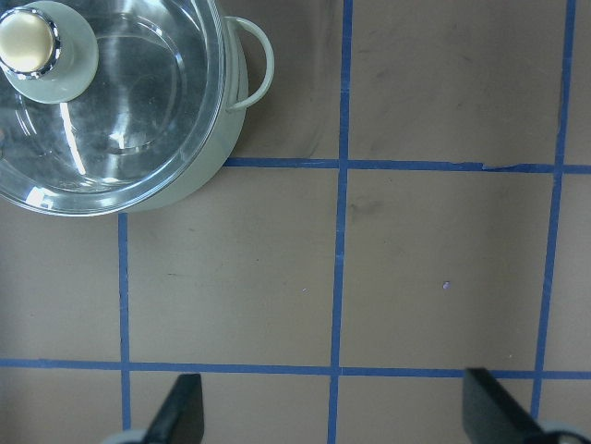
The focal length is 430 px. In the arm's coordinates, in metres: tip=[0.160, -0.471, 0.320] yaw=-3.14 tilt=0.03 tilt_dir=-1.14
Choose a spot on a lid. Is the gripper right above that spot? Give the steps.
Lid: at (138, 93)
Going straight down, the gripper lands at: (313, 255)
Offset right in the picture ≈ -0.152 m
Offset up in the picture ≈ 0.159 m
Picture right, in the arm's axes = (cos(yaw), sin(yaw)) = (cos(-3.14), sin(-3.14)) = (-1.000, -0.002)
Picture up, in the arm's axes = (-sin(yaw), cos(yaw)) = (0.002, -1.000)
Move = offset right · picture right + offset up · picture up = -0.152 · (-1.000, -0.002) + 0.159 · (0.002, -1.000) = (0.152, -0.159) m
Target = tip + move = (0.160, -0.471) + (0.152, -0.159) = (0.312, -0.630) m
Length of the move = √(0.152² + (-0.159)²) = 0.220 m
Lined up (within 0.02 m)? 0.220 ≥ 0.02, so no
